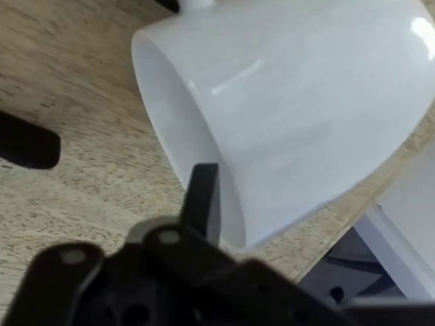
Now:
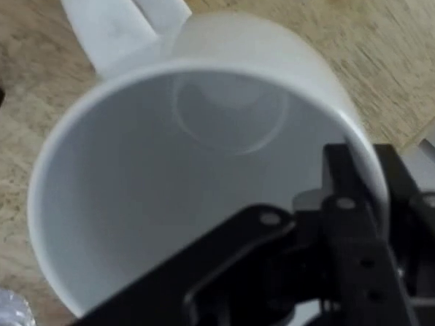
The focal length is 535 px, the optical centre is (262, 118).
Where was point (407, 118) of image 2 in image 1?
[422, 121]
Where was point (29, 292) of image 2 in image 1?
hidden
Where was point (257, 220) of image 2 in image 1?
on the gripper
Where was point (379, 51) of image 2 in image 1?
hidden
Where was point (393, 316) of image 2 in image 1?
on the gripper
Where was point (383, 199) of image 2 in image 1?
on the gripper
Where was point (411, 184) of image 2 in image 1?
on the gripper
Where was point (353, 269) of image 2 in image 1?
on the gripper
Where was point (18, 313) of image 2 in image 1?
out of view
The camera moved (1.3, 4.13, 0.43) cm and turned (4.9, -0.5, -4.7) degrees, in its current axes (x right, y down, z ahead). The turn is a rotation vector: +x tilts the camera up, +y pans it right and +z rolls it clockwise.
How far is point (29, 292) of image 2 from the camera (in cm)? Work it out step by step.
In image 1: hidden, so can't triangulate
Depth ≈ 30.8 cm
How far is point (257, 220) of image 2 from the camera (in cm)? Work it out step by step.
In image 1: it moves with the camera, so can't triangulate
Depth ≈ 11.8 cm
